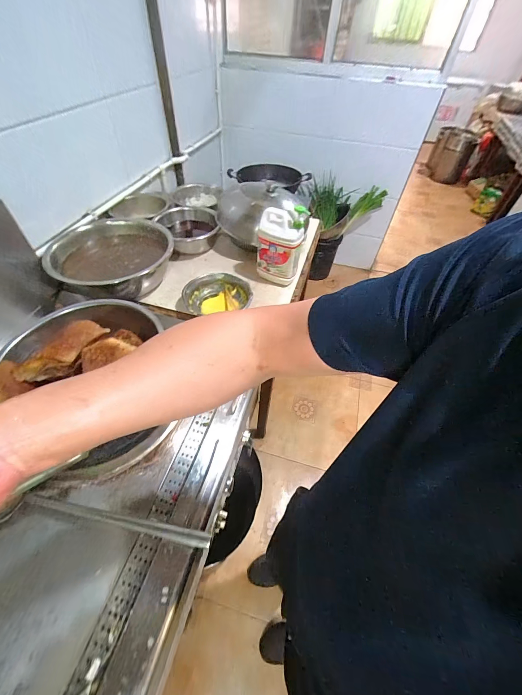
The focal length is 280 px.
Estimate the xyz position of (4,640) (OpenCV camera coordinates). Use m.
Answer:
(-0.426, 0.488, 0.470)

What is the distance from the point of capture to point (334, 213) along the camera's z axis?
258.5 cm

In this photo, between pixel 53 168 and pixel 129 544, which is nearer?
pixel 129 544

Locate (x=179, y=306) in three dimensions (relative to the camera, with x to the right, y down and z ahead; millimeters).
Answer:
(-281, -142, 977)

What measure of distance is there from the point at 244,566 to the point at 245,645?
22.4cm

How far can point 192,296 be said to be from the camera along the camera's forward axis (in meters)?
0.958

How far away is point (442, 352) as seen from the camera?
7.72 inches

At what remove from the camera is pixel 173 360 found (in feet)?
0.853

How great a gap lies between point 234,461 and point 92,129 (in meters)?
1.569

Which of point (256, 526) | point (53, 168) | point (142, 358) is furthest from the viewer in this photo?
point (53, 168)

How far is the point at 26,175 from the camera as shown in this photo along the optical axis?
141.6 cm

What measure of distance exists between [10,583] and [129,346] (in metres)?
0.491

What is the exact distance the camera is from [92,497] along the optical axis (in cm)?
59.6

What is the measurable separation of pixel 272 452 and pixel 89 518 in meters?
1.025

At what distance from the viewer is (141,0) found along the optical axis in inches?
43.15

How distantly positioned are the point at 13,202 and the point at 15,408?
1879mm

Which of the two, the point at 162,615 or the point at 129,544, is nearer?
the point at 162,615

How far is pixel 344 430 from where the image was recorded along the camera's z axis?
156.6cm

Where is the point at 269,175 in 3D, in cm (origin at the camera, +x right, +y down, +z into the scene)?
(6.5, -131.6, 215.4)

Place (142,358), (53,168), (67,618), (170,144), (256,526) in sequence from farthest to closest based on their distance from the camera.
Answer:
1. (170,144)
2. (53,168)
3. (256,526)
4. (67,618)
5. (142,358)

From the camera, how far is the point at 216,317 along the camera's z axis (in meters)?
0.291

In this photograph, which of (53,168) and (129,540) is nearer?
(129,540)

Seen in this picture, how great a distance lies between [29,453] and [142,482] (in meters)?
0.475
